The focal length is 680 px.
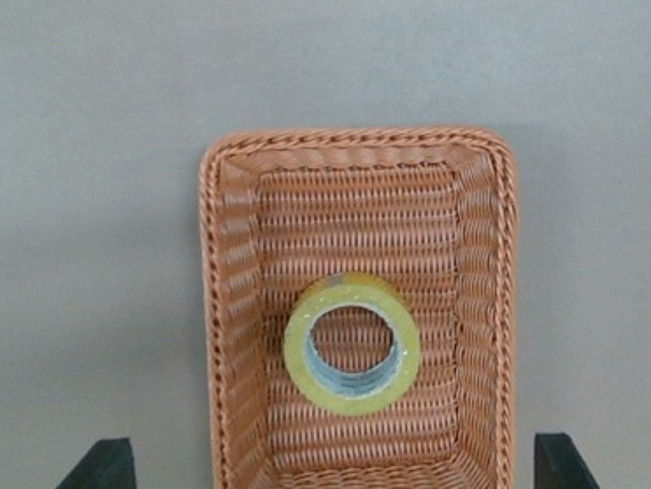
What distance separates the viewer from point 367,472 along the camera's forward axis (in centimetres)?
62.0

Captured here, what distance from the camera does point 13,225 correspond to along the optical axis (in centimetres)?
59.6

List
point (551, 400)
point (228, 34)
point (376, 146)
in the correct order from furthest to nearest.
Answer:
point (551, 400) > point (228, 34) > point (376, 146)

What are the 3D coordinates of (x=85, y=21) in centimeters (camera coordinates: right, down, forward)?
(-19.5, -18.2, 55.7)

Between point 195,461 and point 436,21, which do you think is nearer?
point 436,21

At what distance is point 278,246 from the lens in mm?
582

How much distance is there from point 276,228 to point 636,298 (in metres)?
0.32

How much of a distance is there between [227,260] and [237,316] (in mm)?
50

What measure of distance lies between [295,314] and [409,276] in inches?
4.14

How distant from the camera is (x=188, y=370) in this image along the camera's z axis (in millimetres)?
613

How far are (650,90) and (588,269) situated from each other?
0.16 m

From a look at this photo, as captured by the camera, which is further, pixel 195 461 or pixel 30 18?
pixel 195 461

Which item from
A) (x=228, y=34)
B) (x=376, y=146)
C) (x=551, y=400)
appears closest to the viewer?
(x=376, y=146)

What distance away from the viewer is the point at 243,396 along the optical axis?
1.906ft

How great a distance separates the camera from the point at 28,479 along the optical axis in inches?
25.17

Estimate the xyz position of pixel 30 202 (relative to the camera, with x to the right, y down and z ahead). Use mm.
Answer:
(-247, -36, 590)

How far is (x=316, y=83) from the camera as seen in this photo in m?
0.56

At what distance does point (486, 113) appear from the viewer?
1.819 ft

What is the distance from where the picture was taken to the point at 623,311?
1.908ft

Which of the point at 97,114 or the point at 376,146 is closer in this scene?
the point at 376,146

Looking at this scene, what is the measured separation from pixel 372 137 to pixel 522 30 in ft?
0.53

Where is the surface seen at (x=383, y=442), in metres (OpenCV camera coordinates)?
(0.053, 0.176, 0.615)
